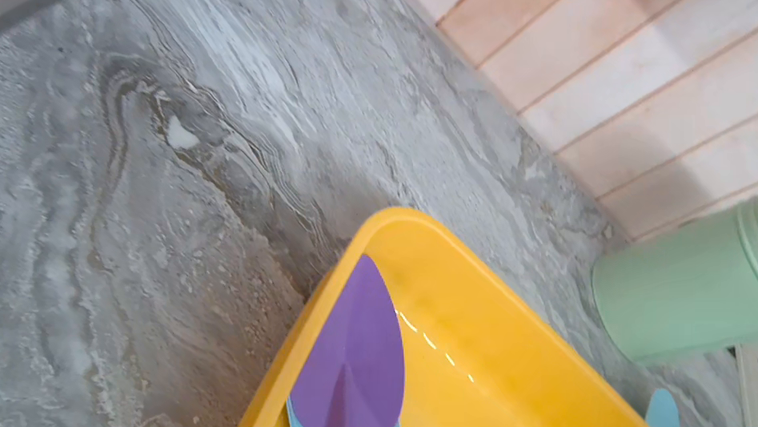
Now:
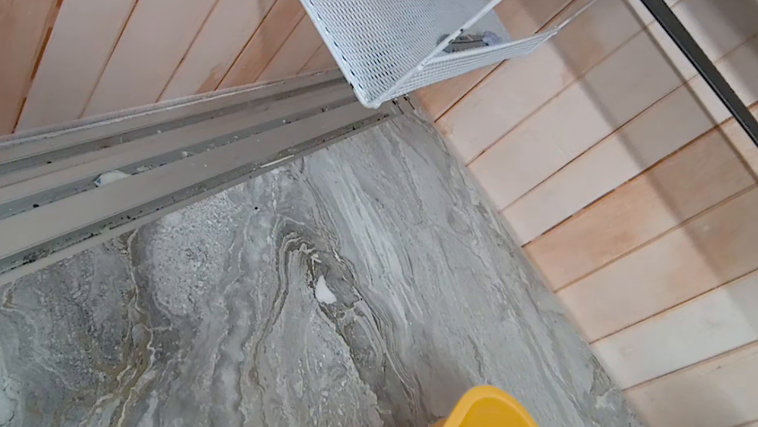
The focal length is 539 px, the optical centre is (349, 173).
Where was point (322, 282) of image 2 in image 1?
[175, 124]
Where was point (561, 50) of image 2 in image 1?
out of view
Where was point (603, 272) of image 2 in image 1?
[524, 35]
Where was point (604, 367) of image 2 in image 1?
[533, 135]
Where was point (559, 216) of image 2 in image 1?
out of view
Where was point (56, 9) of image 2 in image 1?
out of view
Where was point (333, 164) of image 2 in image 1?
out of view
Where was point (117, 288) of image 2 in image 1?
out of view
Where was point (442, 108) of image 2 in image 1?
out of view
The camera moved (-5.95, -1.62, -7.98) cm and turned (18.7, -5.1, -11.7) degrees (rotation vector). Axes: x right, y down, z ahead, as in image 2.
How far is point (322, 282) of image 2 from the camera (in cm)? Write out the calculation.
In image 1: (175, 124)
Lens distortion: small
Corrected for the turn = (175, 124) rotated by (-18.7, 5.1, 11.7) degrees = (220, 271)
Shift in x = 220 - 322 = -102 px
Pixels from centre = 220 - 349 = -129 px
Depth = (focal length * move right - pixels from centre * move ahead) / shift = (539 * (-5.95) - (-129) * (-7.98)) / (-102) = (-3207.05 - 1029.42) / (-102) = -4236.47 / (-102) = 41.5 cm
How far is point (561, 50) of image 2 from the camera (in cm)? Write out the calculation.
In image 1: out of view, so can't triangulate
Depth by eye: about 59.3 cm
